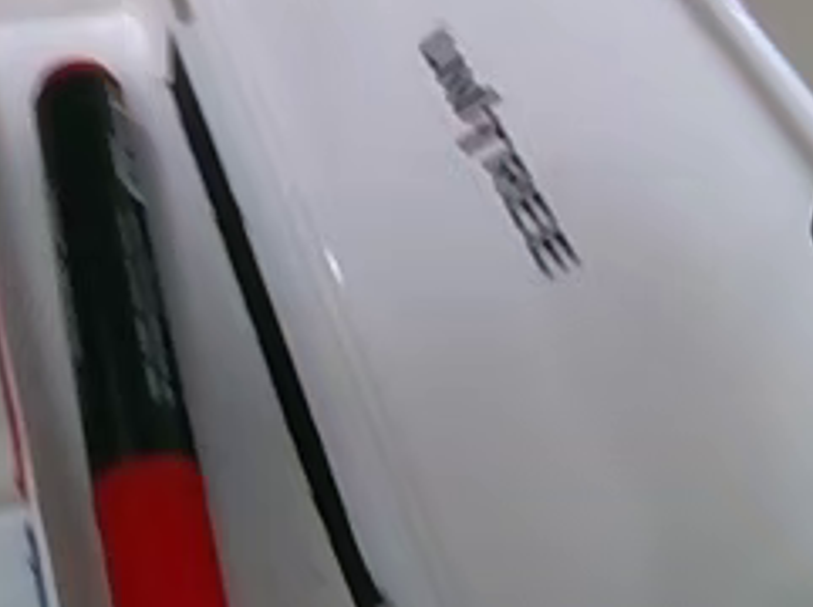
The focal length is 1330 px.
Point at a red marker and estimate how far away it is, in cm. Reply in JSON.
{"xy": [153, 497], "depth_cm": 20.9}
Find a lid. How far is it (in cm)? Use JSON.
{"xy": [527, 160], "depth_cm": 21.1}
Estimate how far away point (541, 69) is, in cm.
21.4
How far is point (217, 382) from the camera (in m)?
0.245
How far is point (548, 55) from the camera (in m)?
0.214
